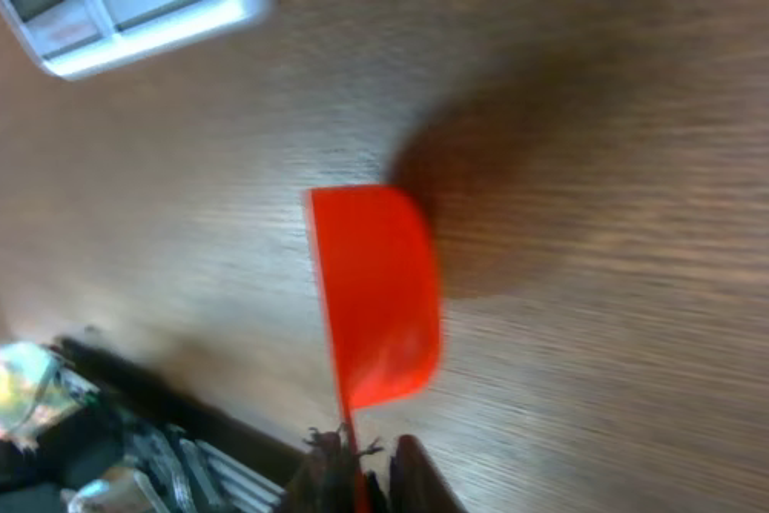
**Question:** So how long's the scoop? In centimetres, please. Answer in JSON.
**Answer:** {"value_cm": 4.9}

